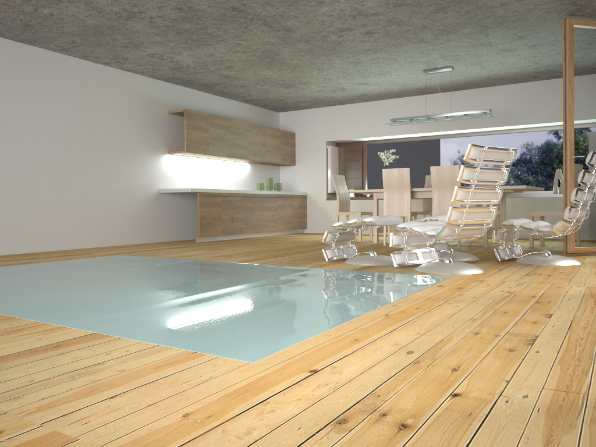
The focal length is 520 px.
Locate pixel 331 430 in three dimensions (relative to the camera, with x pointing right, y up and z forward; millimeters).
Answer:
(79, -523, 1214)

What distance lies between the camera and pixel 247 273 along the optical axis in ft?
13.4

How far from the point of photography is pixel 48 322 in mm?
2383

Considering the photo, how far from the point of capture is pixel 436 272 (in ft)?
13.1

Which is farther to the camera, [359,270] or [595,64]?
[595,64]

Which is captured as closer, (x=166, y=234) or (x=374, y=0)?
(x=374, y=0)

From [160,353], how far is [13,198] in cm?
495

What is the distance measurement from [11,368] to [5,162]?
488 cm

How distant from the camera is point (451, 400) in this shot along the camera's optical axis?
1.39m

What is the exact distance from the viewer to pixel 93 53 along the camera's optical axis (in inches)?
254

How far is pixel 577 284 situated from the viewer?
11.2 feet

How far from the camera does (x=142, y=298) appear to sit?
2993 millimetres

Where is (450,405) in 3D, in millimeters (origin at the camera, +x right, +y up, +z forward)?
(403, -521, 1361)

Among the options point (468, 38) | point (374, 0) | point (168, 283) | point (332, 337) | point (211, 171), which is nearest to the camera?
point (332, 337)

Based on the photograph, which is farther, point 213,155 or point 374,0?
point 213,155

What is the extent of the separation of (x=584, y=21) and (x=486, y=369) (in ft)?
16.2

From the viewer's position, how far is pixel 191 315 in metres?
2.50

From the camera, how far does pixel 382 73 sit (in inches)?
294

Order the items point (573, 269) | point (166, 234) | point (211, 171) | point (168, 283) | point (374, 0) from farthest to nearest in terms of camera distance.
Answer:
point (211, 171) > point (166, 234) > point (374, 0) > point (573, 269) > point (168, 283)

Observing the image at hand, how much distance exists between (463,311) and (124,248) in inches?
202

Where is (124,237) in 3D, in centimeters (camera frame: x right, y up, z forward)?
(-243, -42, 724)

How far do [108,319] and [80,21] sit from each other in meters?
4.02

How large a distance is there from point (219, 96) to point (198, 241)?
275cm
